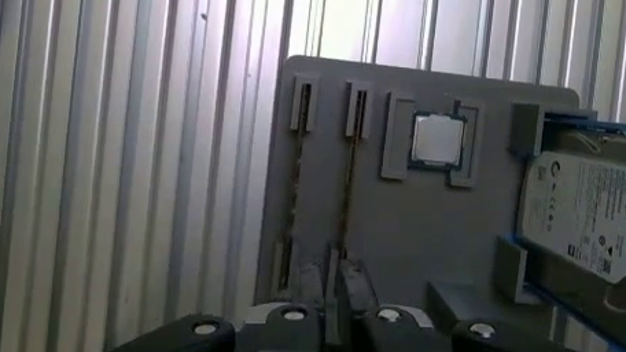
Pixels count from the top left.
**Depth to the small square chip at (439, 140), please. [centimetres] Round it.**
36 cm from the camera.

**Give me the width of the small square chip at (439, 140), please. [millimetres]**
roughly 33 mm

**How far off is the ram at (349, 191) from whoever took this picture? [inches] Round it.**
Roughly 14 in.

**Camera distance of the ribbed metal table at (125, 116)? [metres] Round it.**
0.37 m.

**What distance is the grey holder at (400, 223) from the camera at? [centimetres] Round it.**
Around 37 cm.

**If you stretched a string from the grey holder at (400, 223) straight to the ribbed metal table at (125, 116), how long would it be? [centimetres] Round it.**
Looks like 20 cm.

